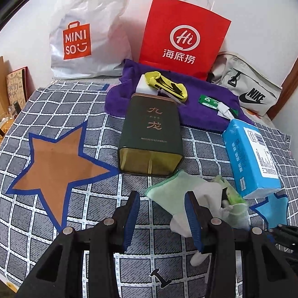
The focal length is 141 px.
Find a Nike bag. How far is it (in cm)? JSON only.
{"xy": [251, 91], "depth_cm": 39.1}
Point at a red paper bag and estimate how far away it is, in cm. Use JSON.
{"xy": [182, 39], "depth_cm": 28.3}
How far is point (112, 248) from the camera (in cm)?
6.2
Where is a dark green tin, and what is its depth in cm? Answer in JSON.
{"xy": [150, 135], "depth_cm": 16.6}
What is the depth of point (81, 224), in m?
0.142
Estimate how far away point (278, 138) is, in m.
0.426
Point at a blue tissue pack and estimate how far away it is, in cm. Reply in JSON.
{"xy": [249, 156], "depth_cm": 21.1}
